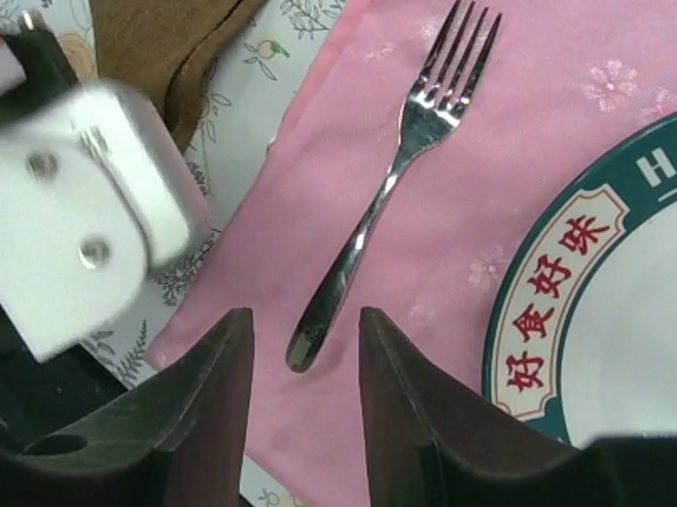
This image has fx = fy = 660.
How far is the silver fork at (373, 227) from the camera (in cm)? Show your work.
Physical size ≈ 16.3 cm
Edges: (301, 372), (483, 8)
Apparent size = sqrt((483 - 301)^2 + (372 - 8)^2) = 407 px
Distance = focal length * physical size / apparent size = 660 * 16.3 / 407 = 26.4 cm
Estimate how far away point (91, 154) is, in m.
0.131
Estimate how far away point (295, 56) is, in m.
0.279
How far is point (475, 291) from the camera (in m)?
0.250
